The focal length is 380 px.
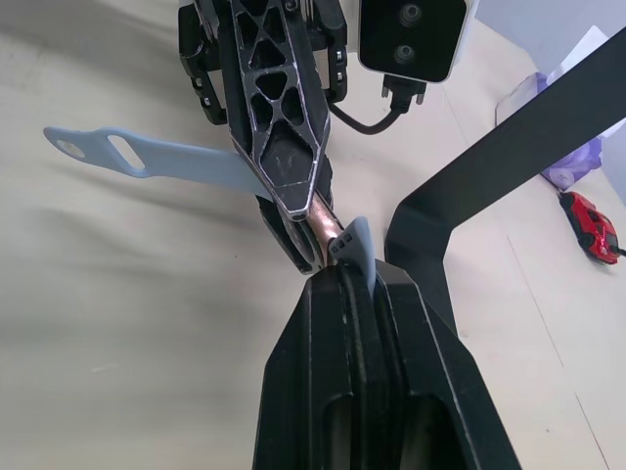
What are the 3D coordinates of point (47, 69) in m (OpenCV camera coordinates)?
(-0.138, -0.085, 0.198)

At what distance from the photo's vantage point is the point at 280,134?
10.3 cm

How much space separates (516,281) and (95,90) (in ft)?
1.13

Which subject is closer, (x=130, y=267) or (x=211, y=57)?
(x=211, y=57)

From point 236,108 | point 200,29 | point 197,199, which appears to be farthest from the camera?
point 197,199

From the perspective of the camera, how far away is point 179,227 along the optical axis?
0.624 feet

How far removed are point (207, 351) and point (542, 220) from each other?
0.41m

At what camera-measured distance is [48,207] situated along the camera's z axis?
6.45 inches

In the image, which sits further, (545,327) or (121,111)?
(545,327)

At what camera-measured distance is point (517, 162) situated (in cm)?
21.8

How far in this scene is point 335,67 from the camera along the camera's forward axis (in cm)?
14.9

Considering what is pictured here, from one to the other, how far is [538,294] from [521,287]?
2.3 cm

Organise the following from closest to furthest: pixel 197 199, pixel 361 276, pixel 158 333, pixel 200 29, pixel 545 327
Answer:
pixel 361 276, pixel 200 29, pixel 158 333, pixel 197 199, pixel 545 327

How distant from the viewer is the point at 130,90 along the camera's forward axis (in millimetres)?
218

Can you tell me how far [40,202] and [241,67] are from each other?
0.12 meters

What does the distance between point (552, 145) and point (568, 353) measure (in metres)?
0.20

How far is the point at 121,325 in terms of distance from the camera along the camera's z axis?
0.15 meters

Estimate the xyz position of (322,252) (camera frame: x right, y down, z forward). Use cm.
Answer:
(0.2, 0.5, 9.6)

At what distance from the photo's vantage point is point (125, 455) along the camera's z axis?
13.6cm

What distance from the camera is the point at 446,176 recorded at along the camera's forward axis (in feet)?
0.78

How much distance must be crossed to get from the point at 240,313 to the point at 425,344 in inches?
5.22

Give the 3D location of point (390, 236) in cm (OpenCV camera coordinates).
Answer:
(5.4, 0.2, 26.7)

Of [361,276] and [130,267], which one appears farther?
[130,267]
